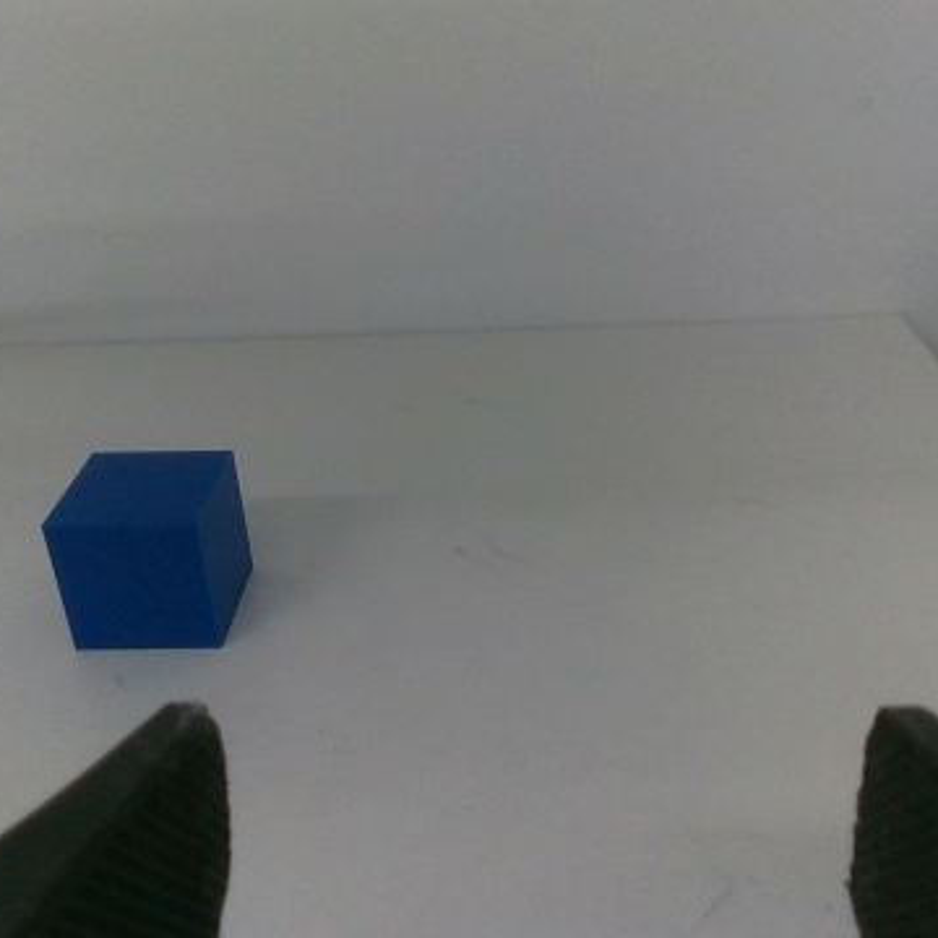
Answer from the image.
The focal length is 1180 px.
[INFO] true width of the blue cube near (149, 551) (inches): 2.8
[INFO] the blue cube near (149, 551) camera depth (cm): 39.0
